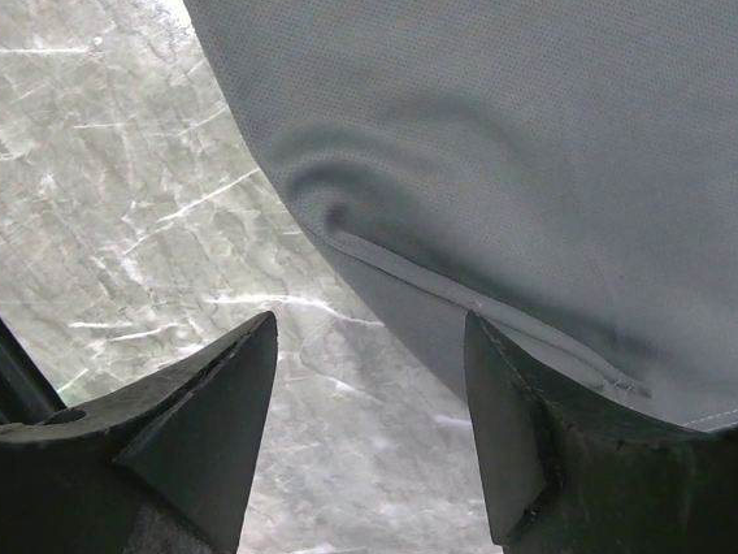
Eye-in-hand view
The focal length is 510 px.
Can you tell how far the spot at (512, 408) is from the camera? 8.8 cm
Can you tell how far the spot at (68, 211) is from the camera? 18.6 cm
Can you tell how far the spot at (265, 68) is from the camera? 16.7 cm
Can you tell how far the spot at (157, 24) is from the camera? 16.3 cm
Can you tell how far the spot at (517, 288) is from the camera? 19.1 cm
Can you tell how far the spot at (152, 250) is from the camera? 19.0 cm
Distance of the spot at (357, 401) from the lens? 21.2 cm
What distance is there between the spot at (152, 250) and the spot at (357, 401)? 9.9 cm
